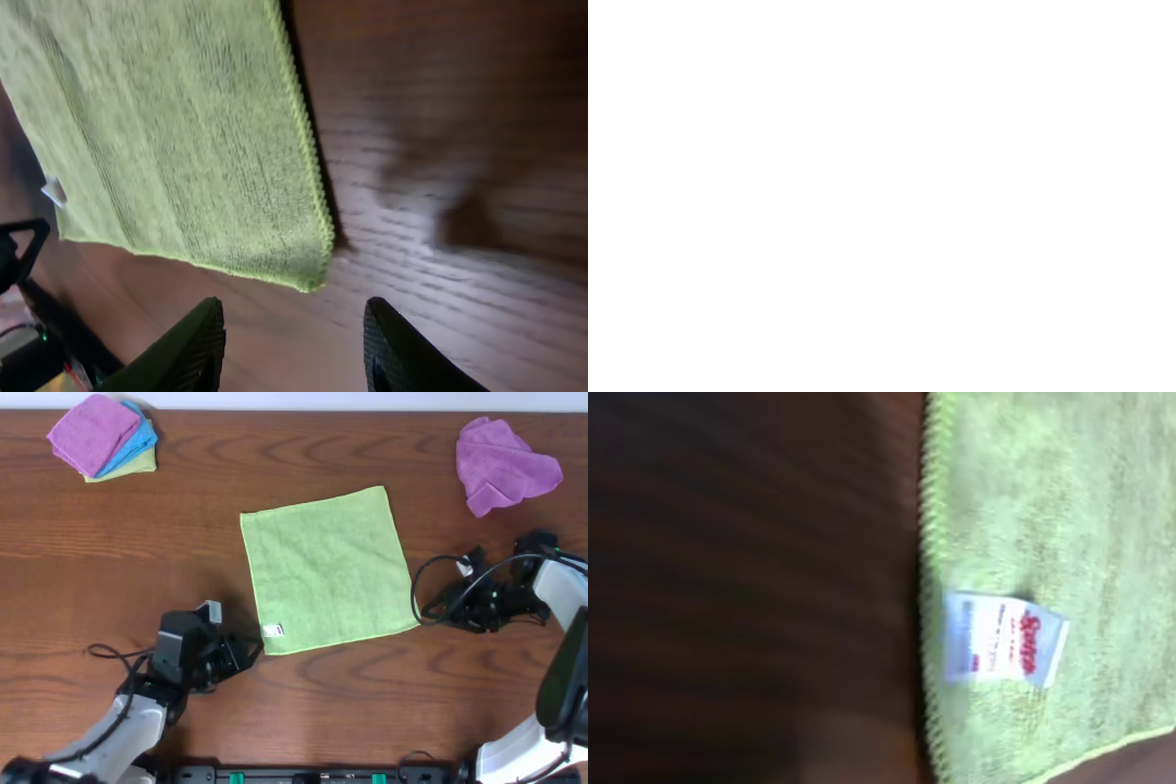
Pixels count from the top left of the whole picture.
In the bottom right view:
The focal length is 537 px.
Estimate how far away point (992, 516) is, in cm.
13.4
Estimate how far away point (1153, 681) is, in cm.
22.5
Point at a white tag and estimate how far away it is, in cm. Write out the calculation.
Pixel: (1007, 639)
Edges: (1003, 679), (1006, 597)
Apparent size = sqrt((1006 - 1003)^2 + (679 - 597)^2) = 82 px
True size: about 2.2 cm
Distance = focal length * true size / apparent size = 537 * 2.2 / 82 = 14.4 cm
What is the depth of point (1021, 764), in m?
0.159
